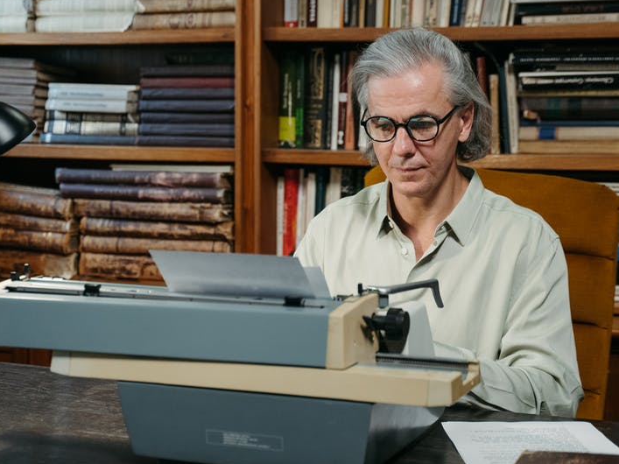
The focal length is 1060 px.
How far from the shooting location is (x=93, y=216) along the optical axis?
2.96m

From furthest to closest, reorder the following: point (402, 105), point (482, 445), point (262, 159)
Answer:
point (262, 159), point (402, 105), point (482, 445)

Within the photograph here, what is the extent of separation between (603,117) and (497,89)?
0.27 meters

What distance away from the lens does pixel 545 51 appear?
2.62 meters

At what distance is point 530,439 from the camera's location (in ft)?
4.46

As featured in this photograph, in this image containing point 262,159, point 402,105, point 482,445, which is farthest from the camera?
point 262,159

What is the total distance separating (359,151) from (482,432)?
144 cm

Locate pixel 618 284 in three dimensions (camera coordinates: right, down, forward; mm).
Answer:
(752, 129, 2603)

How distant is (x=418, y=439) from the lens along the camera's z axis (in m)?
1.34

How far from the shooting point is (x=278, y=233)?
9.47 ft

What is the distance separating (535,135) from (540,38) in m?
0.24

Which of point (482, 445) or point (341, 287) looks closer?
point (482, 445)

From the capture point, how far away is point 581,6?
256 centimetres

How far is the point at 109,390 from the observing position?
63.0 inches

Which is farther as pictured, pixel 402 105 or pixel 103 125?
pixel 103 125

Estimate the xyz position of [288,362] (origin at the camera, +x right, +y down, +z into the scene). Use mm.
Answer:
(-22, 139, 1129)

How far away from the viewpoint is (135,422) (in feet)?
4.02

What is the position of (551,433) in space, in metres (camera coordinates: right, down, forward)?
(0.31, 0.26, 1.39)

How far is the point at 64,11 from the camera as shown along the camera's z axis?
294 cm

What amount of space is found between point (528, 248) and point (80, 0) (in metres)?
1.62

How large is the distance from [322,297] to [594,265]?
37.2 inches

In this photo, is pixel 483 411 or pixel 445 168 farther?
pixel 445 168

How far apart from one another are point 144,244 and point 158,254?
175 cm
